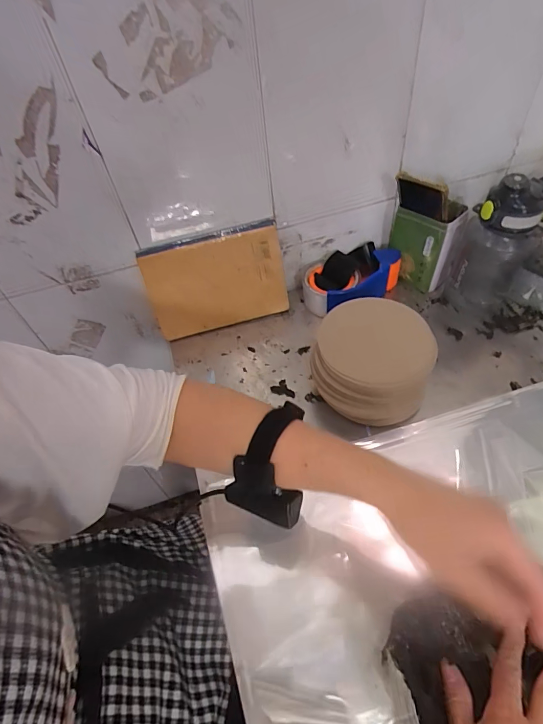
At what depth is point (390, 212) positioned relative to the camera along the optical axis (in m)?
0.641

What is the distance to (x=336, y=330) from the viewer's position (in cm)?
49.8

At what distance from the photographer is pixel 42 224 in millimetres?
508

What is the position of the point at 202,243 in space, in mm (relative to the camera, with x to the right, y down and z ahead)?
(-101, -174, 576)

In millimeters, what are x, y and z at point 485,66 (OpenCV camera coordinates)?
(295, -408, 542)

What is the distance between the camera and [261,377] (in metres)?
0.582

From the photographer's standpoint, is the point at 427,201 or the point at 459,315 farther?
the point at 459,315

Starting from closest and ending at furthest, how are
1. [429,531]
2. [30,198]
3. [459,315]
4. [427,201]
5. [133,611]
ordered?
[429,531], [133,611], [30,198], [427,201], [459,315]

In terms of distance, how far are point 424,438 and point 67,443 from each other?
0.401 metres

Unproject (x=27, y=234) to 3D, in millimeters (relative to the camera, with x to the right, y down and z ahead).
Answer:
(-318, -166, 511)

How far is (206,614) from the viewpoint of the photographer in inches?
17.39

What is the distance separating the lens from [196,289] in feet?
2.010

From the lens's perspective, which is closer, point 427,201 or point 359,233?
point 427,201

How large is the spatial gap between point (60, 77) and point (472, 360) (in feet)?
2.006

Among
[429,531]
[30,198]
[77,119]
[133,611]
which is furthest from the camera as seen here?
[30,198]

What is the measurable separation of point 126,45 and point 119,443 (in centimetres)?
40.5

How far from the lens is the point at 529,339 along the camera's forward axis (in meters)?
0.592

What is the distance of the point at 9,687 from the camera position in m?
0.202

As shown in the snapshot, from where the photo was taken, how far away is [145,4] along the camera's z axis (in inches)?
15.24

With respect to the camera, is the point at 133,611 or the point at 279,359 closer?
the point at 133,611

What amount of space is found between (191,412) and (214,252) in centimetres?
32.4

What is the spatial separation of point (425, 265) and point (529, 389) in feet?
0.784

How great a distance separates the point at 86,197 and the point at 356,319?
14.65 inches
